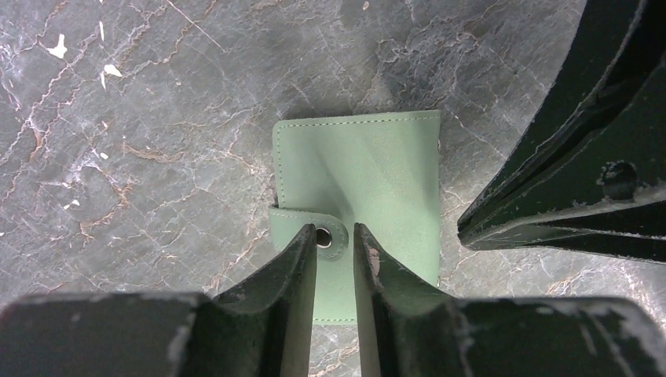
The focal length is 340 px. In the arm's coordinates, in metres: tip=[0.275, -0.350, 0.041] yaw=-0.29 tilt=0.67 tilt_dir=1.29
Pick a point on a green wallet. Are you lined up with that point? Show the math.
Green wallet: pixel (356, 162)
Going straight down, the gripper lands at: (334, 226)
Error right in the picture ≈ 0.011 m
Error up in the picture ≈ 0.029 m
Picture right, in the arm's axes = (cos(yaw), sin(yaw)) = (cos(-0.29), sin(-0.29)) = (0.958, -0.286)
Picture up, in the arm's axes = (-sin(yaw), cos(yaw)) = (0.286, 0.958)
Move = error right · picture right + error up · picture up = 0.011 · (0.958, -0.286) + 0.029 · (0.286, 0.958) = (0.019, 0.025) m
New position = tip + move = (0.275, -0.350) + (0.019, 0.025) = (0.294, -0.325) m
Distance to move = √(0.019² + 0.025²) = 0.031 m
Lined up (within 0.02 m)? 0.031 ≥ 0.02, so no
